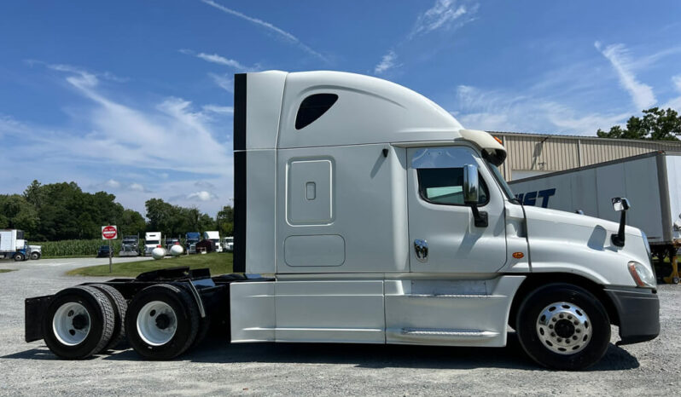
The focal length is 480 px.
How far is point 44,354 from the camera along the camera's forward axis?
6.57 m

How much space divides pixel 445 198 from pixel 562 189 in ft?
41.5

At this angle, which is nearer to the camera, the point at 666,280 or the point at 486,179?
the point at 486,179

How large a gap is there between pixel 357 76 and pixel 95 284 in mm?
4502

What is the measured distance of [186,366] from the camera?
18.7 ft

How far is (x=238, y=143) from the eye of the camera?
6.00m

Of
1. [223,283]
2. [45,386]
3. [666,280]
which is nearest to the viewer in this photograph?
[45,386]

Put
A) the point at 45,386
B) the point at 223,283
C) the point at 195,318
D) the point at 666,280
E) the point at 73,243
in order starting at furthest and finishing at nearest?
the point at 73,243
the point at 666,280
the point at 223,283
the point at 195,318
the point at 45,386

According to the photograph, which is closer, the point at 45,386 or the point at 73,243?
the point at 45,386

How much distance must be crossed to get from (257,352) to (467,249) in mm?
3185

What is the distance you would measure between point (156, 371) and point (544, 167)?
82.3 ft

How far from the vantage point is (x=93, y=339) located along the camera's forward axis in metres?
6.11

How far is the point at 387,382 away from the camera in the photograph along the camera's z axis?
484 cm

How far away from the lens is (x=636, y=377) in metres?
4.89

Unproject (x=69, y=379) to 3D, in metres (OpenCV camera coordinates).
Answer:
(-2.94, 1.97, 5.21)

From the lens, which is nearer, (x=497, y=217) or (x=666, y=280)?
(x=497, y=217)

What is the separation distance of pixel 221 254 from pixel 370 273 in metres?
30.9

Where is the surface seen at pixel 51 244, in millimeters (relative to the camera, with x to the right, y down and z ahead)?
(-39257, 6321, 65312)

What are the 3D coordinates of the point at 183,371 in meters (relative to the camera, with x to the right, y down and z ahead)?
(-1.78, 1.97, 5.45)

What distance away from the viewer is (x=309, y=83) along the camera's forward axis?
19.5 ft

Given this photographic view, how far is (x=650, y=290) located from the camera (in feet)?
17.1

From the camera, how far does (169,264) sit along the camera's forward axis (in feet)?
96.2

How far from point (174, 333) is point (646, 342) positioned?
6202 mm
